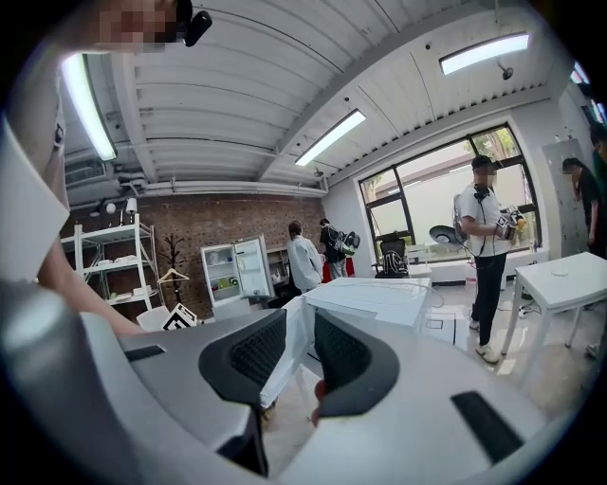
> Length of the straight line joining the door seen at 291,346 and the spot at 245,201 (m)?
A string stretched from the door seen at 291,346 to the spot at 245,201 would measure 2.87 m.
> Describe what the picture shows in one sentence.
A fisheye view past a gripper with black-tipped jaws shows a bright room with several people, white tables, a shelving unit, an open refrigerator and a large window.
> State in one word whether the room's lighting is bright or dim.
Bright
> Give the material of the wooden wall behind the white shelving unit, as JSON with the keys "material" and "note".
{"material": "brick", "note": "The wall behind the white shelving unit is brick, not wood."}
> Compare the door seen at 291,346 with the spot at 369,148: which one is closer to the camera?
Between the door seen at 291,346 and the spot at 369,148, the lens is nearest to the door seen at 291,346.
